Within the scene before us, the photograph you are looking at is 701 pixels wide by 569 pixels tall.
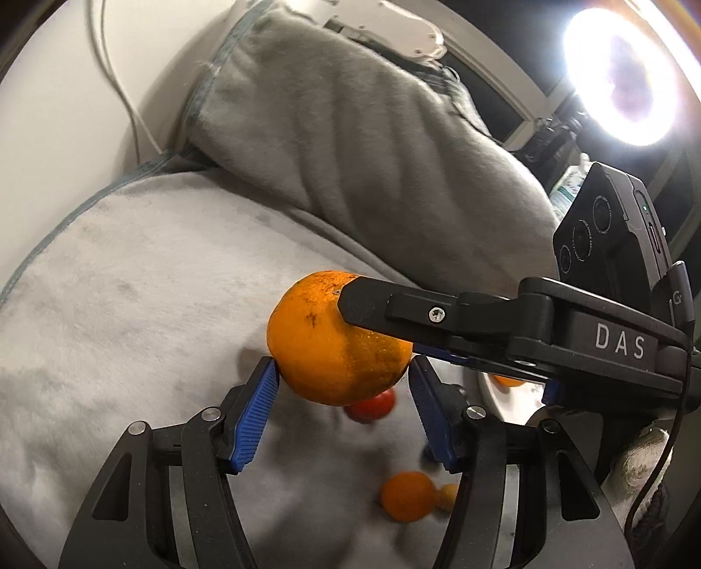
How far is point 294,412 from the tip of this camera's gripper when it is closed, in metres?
0.055

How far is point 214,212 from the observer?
0.709 ft

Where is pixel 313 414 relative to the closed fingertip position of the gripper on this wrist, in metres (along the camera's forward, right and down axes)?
(0.027, -0.020, 0.044)

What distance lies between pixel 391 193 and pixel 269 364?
0.676 ft

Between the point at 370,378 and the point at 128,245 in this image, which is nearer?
the point at 370,378

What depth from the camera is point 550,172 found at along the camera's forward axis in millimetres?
305

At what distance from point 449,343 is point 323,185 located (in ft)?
0.739

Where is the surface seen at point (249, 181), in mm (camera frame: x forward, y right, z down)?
(241, -96, -109)

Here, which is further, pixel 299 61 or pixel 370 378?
pixel 299 61

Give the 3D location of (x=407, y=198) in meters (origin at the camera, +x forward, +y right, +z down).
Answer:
(0.250, 0.062, -0.091)

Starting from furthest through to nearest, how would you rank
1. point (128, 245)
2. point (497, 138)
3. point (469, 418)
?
point (497, 138) > point (128, 245) > point (469, 418)

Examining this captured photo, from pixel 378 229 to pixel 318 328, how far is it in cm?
20.3

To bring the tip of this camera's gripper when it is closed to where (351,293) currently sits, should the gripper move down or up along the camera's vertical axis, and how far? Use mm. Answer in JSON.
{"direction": "up", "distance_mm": 34}

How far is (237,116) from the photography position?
19.2 cm

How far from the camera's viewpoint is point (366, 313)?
9.6cm

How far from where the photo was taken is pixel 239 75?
0.552ft

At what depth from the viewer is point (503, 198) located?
0.230 meters

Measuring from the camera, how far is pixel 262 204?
0.867 feet

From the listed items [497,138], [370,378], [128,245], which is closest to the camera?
[370,378]

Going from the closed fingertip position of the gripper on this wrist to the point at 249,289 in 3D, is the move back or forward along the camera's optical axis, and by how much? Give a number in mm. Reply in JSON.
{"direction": "forward", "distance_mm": 59}

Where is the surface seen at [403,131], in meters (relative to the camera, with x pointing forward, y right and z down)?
(0.210, 0.053, -0.144)

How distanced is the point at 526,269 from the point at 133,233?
0.404 metres

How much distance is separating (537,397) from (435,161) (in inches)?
13.61

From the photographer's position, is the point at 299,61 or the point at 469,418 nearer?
the point at 469,418

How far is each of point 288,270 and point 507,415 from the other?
302 mm

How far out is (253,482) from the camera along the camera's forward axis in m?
0.108

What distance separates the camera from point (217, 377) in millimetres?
137
